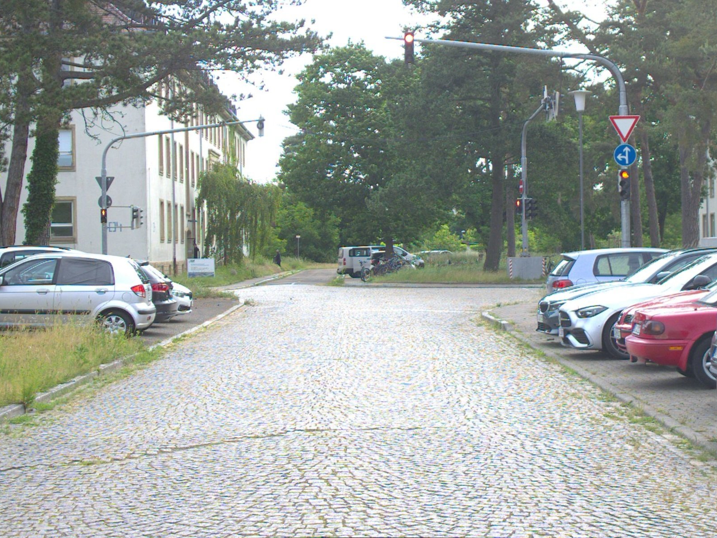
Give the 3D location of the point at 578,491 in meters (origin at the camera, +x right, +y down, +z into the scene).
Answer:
(1.39, 1.39, 9.69)

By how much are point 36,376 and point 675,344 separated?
715cm

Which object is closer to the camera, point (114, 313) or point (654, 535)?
point (654, 535)

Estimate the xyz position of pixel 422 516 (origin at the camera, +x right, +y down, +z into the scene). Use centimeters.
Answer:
(36, 139, 867)

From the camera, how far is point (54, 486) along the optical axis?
33.5ft

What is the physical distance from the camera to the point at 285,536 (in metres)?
8.04

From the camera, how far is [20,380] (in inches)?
654

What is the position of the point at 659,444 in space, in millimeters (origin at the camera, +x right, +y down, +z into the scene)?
(2433, 1408, 12384)

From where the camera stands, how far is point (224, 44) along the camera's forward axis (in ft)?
138

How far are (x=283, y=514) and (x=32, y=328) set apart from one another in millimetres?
14570

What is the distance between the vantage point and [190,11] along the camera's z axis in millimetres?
50082

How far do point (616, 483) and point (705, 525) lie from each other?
1485 mm

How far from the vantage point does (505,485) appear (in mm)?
9917

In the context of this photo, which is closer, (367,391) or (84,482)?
(84,482)

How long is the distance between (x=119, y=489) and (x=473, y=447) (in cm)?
302

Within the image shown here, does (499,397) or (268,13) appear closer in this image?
(499,397)

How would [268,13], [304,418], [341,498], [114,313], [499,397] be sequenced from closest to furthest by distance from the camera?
1. [341,498]
2. [304,418]
3. [499,397]
4. [114,313]
5. [268,13]

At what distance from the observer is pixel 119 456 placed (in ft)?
38.4

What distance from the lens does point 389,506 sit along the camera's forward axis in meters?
9.01

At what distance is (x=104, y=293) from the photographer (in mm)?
25493

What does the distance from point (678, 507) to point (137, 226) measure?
66.7 metres

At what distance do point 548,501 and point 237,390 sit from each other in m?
7.80

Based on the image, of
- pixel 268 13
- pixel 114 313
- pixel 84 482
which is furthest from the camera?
pixel 268 13
